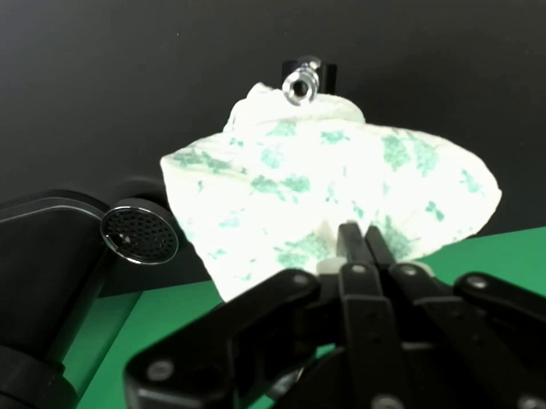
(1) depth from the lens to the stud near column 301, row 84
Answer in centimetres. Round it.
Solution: 19 centimetres.
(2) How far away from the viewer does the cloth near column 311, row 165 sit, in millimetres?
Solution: 172 millimetres.
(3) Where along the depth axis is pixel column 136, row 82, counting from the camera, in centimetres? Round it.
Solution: 40 centimetres.
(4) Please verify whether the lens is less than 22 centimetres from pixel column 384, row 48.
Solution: No.
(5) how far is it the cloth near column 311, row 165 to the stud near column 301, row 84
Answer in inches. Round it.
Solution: 2 inches.
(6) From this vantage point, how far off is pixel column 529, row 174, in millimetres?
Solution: 424 millimetres.
